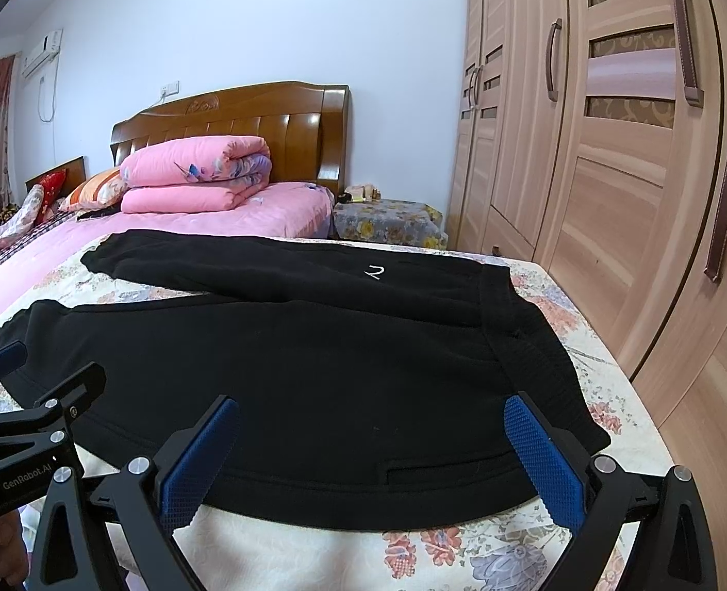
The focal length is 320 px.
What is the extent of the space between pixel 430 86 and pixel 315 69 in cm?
64.5

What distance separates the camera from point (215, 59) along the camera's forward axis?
1.41 meters

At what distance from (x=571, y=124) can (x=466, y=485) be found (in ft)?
2.04

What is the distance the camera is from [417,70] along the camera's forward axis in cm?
139.3

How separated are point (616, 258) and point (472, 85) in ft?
4.00

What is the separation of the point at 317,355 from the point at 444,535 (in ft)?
0.66

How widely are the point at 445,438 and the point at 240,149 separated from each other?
1326mm

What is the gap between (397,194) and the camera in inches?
69.75

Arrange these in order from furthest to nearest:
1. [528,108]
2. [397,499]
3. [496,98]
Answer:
[496,98], [528,108], [397,499]

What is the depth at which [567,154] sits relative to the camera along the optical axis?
473 mm

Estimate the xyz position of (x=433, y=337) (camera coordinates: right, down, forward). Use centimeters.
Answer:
(7.2, 4.3, 32.1)

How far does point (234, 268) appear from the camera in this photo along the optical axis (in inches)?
15.59

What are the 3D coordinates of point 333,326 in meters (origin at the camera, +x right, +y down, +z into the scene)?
(-0.031, 0.032, 0.332)

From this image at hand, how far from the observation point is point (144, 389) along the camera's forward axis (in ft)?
0.81

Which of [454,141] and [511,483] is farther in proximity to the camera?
[454,141]

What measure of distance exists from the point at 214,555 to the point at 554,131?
804mm

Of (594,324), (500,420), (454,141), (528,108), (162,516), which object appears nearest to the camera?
(162,516)

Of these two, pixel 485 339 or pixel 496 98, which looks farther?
pixel 496 98

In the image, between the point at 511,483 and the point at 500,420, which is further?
the point at 500,420

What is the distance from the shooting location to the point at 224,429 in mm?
95

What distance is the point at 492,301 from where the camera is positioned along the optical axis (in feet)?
1.28

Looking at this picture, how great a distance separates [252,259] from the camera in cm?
44.6

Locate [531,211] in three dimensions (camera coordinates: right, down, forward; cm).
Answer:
(38.9, -20.1, 65.3)
